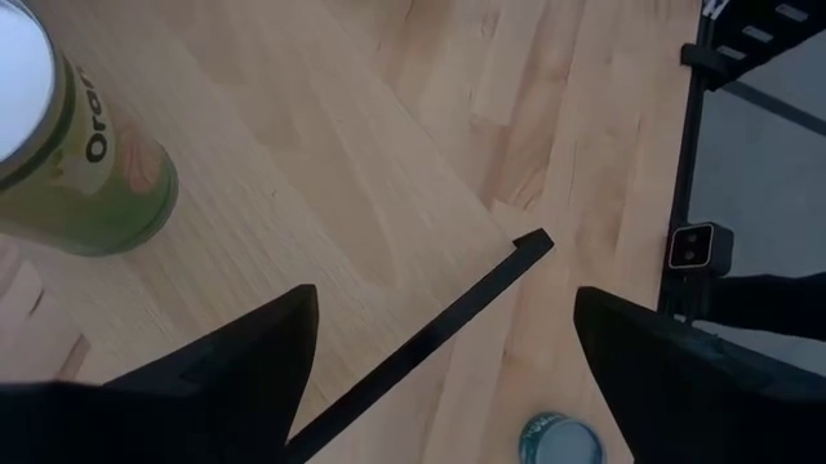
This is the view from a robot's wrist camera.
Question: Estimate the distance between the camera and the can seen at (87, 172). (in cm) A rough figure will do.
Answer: 14cm

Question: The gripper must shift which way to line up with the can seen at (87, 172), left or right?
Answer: left

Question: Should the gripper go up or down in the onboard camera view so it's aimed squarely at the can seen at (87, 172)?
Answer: up

